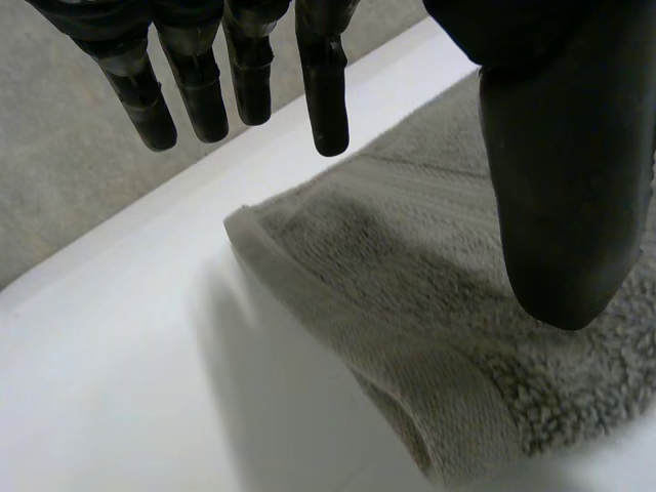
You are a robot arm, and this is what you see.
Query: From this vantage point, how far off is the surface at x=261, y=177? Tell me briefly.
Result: The surface at x=261, y=177 sits 15.1 inches from the camera.
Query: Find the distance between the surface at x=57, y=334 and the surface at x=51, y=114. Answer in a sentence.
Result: A straight line from the surface at x=57, y=334 to the surface at x=51, y=114 would be 13.2 inches long.
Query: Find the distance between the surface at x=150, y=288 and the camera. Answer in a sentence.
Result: Seen from the camera, the surface at x=150, y=288 lies at a depth of 11.3 inches.
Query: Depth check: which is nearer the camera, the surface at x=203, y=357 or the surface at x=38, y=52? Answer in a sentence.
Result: Of the surface at x=203, y=357 and the surface at x=38, y=52, nearest the camera position is the surface at x=203, y=357.
